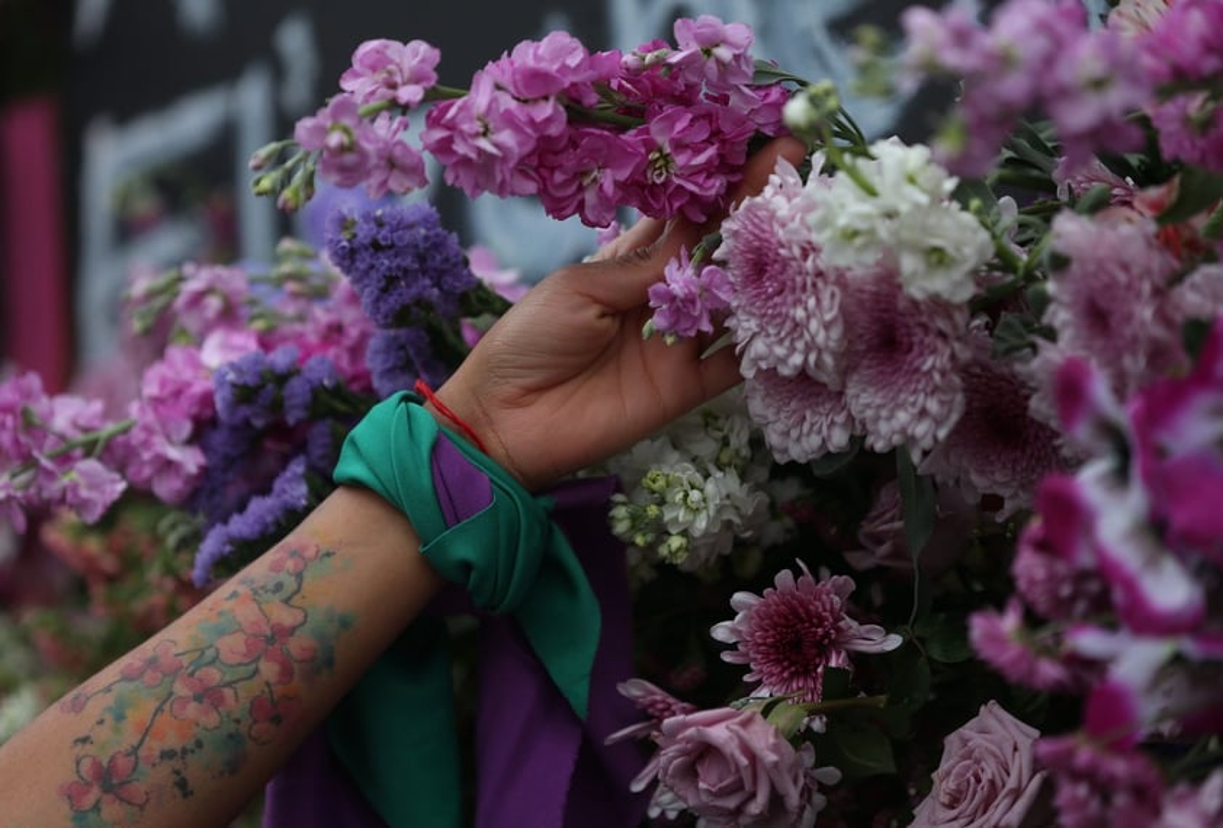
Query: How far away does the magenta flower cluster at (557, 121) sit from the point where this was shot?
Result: About 82.5 centimeters from the camera.
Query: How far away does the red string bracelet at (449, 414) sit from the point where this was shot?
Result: About 88.8 centimeters from the camera.
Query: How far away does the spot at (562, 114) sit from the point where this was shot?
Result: About 82.5 centimeters from the camera.
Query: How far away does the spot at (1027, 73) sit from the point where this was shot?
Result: About 67.0 centimeters from the camera.
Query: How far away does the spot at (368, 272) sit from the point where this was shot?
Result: About 92.9 centimeters from the camera.
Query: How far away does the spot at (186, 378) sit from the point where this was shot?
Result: About 102.3 centimeters from the camera.
